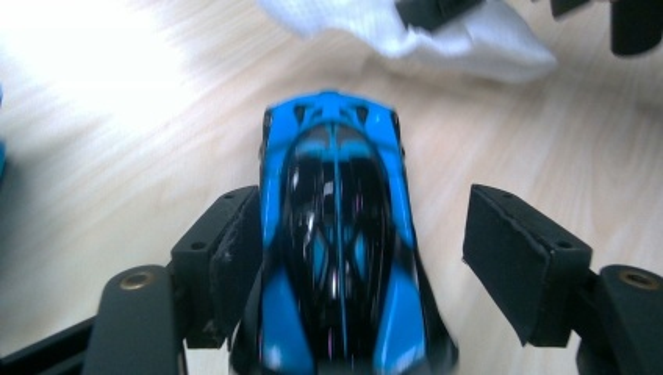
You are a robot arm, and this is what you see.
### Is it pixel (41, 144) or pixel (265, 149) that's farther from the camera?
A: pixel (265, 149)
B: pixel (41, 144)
B

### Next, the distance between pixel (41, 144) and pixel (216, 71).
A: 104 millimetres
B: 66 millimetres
A

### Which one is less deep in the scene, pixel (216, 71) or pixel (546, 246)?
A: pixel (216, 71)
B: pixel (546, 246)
B

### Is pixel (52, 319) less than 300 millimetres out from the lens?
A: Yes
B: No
A

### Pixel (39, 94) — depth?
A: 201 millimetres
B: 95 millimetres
A

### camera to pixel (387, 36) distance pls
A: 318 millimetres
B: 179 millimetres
B

